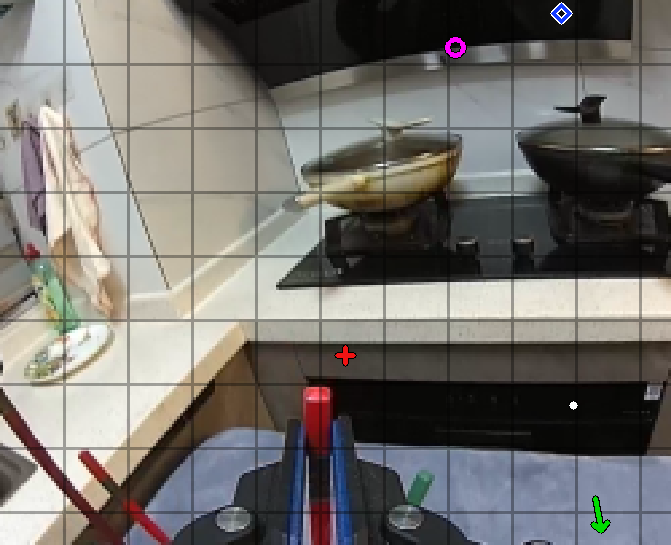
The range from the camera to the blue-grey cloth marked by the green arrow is 0.283 metres.
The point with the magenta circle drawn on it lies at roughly 0.854 metres from the camera.
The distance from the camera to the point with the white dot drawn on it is 0.560 metres.
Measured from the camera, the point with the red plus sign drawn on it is 0.662 metres away.
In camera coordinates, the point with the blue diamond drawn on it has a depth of 0.704 metres.
